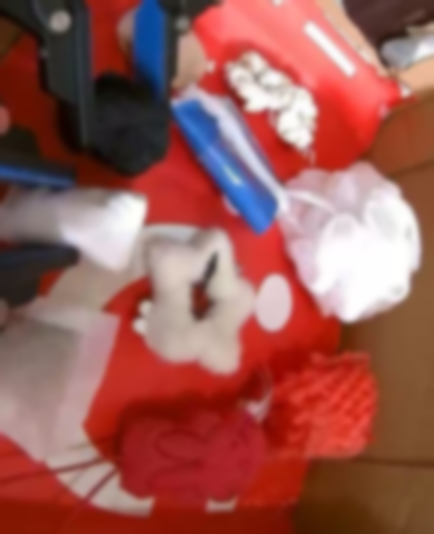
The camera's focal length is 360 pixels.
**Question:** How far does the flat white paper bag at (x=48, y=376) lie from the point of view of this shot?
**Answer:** 10.1 centimetres

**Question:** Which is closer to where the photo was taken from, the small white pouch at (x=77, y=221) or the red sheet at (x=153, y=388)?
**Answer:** The small white pouch

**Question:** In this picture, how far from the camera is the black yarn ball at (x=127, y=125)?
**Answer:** 11.4 centimetres

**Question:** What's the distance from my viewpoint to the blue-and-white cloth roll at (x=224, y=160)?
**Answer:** 15.3 centimetres

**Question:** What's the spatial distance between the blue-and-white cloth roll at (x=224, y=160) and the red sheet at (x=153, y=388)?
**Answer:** 10.3 centimetres

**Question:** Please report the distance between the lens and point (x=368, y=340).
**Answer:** 22.4 centimetres

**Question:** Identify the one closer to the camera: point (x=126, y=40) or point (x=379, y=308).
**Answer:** Point (x=126, y=40)

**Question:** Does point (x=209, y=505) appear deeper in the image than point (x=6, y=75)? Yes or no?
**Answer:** Yes

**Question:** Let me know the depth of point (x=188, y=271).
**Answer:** 14.0 centimetres

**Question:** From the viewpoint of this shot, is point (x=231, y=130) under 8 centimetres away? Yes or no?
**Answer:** No

